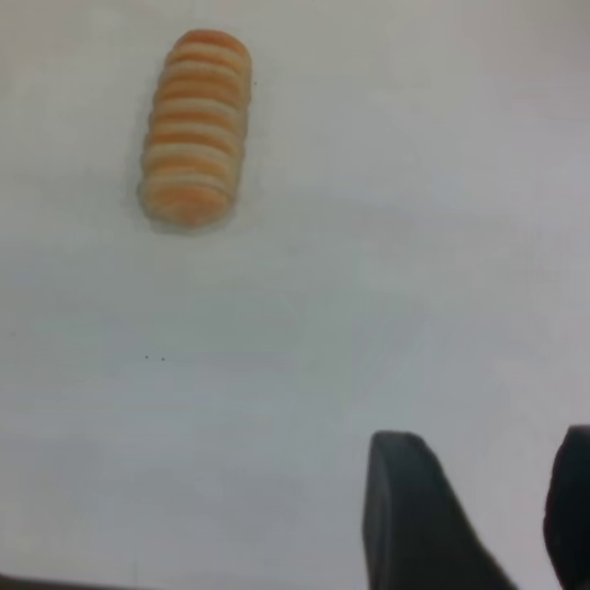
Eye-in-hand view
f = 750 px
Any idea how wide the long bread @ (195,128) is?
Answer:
6 centimetres
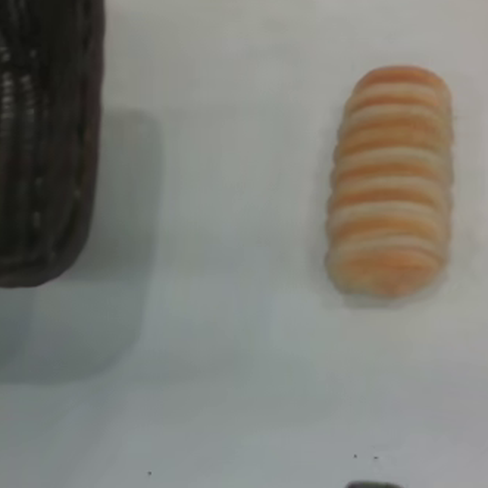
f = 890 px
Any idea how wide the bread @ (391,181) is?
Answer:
6 centimetres
